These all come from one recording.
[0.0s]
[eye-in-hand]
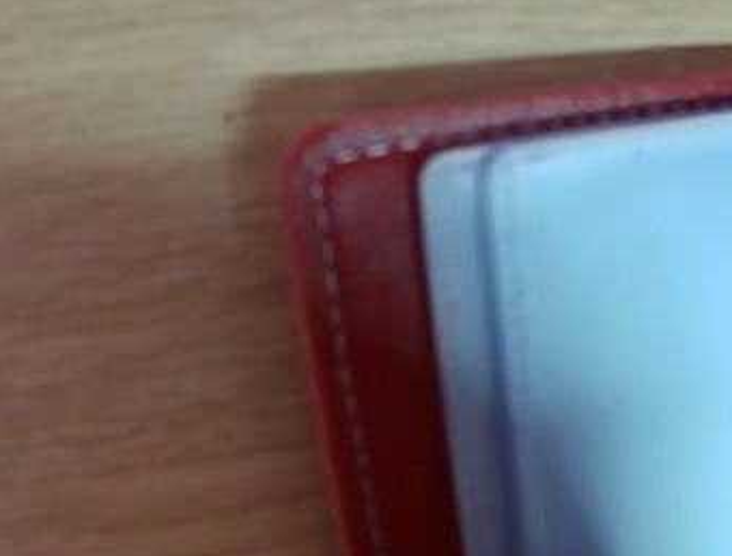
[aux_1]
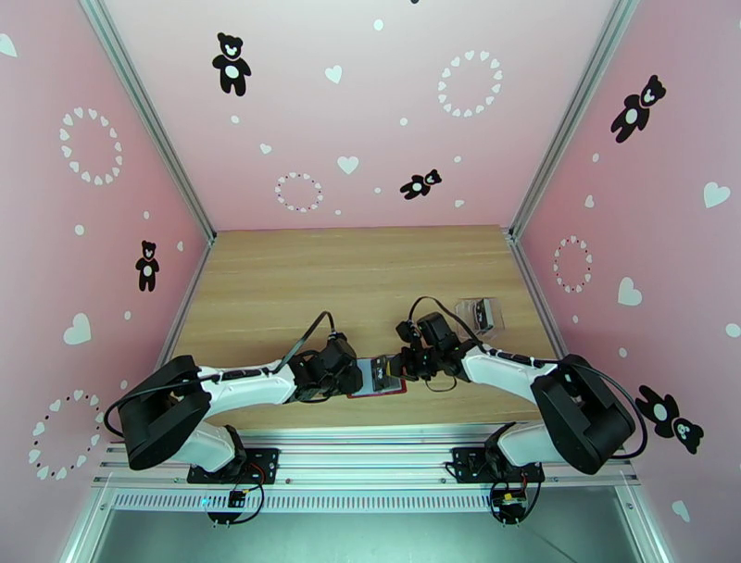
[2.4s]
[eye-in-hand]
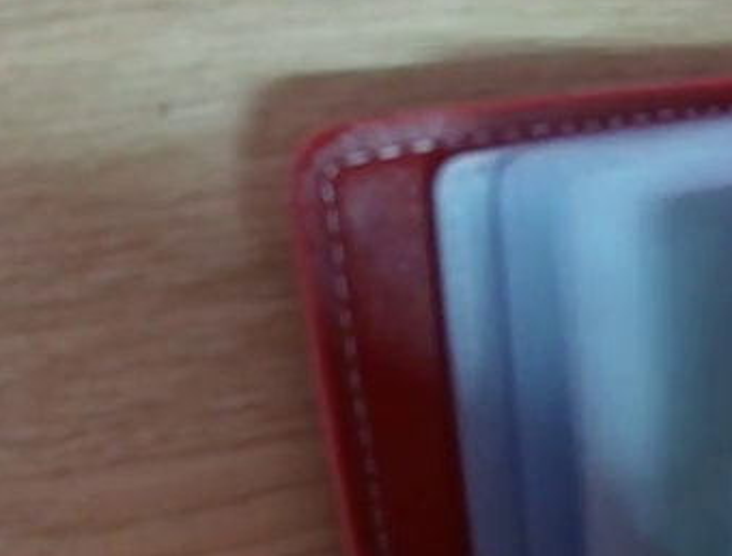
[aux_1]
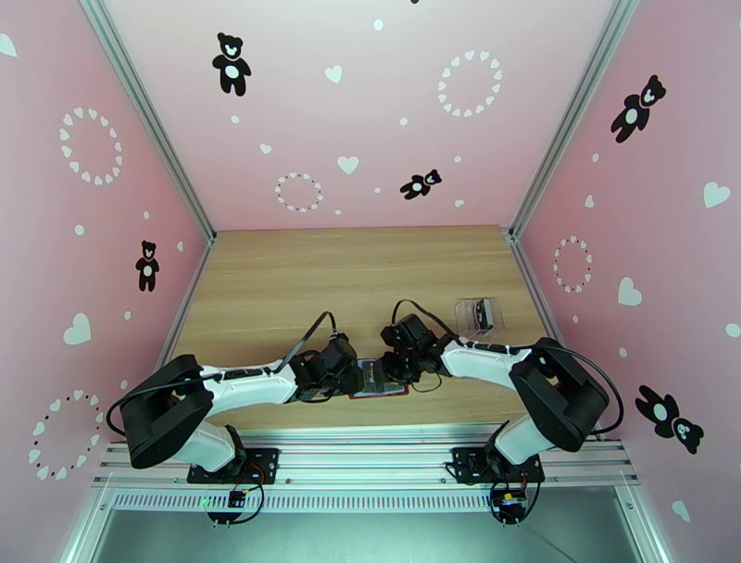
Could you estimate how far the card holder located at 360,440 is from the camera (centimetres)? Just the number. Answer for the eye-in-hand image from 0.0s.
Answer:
8.5
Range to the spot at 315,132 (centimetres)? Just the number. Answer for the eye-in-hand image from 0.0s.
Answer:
8.4
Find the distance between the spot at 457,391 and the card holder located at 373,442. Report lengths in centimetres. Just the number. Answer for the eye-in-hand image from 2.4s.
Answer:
0.9
